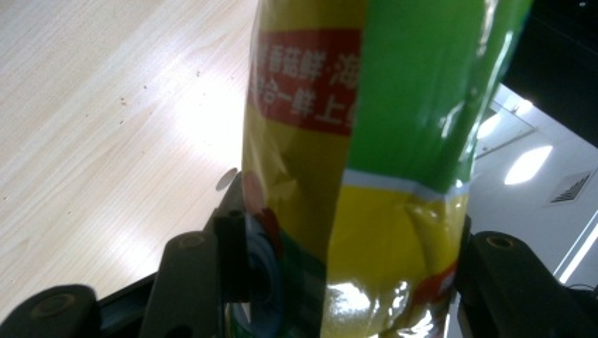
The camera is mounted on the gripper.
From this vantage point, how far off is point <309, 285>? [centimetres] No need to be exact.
6
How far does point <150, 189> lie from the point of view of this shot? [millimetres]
399
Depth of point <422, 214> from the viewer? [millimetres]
61
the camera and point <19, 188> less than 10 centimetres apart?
no
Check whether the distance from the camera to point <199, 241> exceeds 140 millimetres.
no
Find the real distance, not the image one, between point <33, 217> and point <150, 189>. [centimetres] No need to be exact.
14
